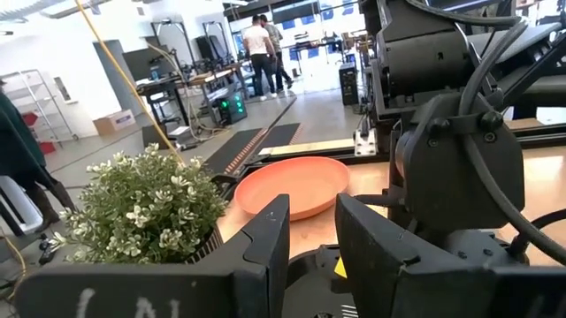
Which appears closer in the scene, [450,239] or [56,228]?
[450,239]

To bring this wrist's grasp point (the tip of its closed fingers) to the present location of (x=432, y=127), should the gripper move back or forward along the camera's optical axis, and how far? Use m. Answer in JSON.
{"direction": "forward", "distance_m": 0.052}

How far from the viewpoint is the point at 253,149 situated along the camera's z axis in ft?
10.450

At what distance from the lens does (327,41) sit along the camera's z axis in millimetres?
4992

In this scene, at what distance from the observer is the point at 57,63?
4920mm

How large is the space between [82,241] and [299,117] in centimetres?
379.8

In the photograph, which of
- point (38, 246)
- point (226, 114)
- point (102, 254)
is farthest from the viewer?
point (226, 114)

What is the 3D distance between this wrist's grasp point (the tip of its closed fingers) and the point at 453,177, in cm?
10.1

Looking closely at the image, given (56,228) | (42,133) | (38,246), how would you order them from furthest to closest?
(42,133) > (56,228) > (38,246)

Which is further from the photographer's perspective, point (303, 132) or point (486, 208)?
point (303, 132)

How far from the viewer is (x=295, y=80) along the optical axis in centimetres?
533.5

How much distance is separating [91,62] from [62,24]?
69.2 cm

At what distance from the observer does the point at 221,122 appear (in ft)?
14.654

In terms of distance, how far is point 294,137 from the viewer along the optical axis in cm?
325.5

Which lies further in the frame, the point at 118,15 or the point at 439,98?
the point at 118,15

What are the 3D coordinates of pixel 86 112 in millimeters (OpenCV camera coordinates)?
(-3675, -910, 5235)

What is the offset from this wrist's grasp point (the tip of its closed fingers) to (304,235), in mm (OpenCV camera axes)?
(23, 107, 381)

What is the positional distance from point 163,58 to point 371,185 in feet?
13.056

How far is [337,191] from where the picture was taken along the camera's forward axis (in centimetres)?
58.2

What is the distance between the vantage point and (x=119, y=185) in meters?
0.298

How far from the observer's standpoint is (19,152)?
92.98 inches

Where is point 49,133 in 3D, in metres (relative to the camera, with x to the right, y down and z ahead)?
(-4.211, -0.501, 5.048)

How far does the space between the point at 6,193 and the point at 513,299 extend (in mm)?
3413

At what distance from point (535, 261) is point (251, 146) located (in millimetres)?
3065

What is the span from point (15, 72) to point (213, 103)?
11.320ft

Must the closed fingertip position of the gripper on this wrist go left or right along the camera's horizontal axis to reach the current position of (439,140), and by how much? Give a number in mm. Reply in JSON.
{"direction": "right", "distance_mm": 77}

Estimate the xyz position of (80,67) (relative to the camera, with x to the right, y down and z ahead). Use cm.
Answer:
(-367.1, -168.8, 506.6)
